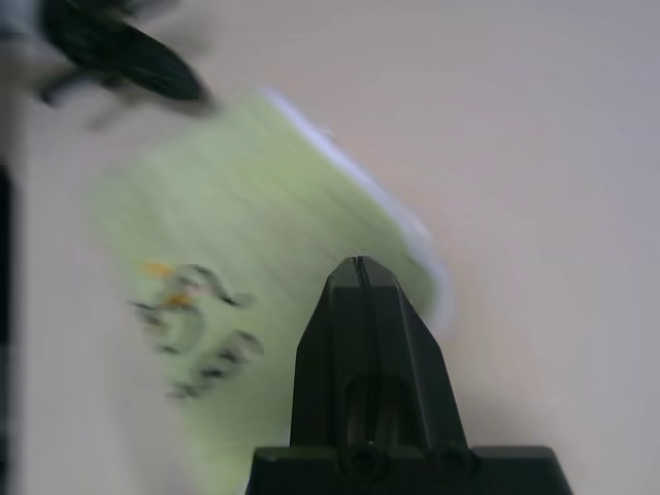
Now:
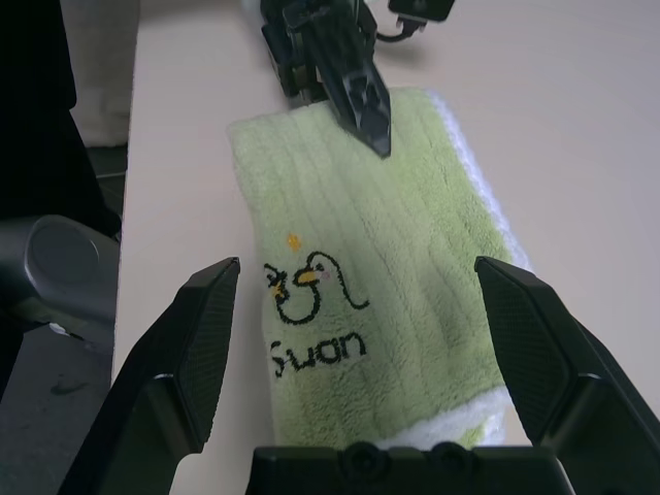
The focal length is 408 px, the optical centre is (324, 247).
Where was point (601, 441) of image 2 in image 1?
on the gripper
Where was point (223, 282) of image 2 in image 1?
on the gripper
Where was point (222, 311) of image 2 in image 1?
on the gripper
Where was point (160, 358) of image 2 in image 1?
on the gripper
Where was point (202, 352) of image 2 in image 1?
on the gripper
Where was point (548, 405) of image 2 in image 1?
on the gripper
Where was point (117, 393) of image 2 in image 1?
on the gripper
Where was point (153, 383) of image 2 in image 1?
on the gripper
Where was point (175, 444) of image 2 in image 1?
on the gripper
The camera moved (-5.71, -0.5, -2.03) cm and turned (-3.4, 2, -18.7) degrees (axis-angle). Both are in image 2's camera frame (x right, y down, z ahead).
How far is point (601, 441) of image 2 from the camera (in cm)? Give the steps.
Match in image 1: it moves with the camera, so can't triangulate
Depth by eye ~ 7.5 cm
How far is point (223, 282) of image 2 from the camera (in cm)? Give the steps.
Match in image 1: it moves with the camera, so can't triangulate
Depth by eye ~ 11.0 cm
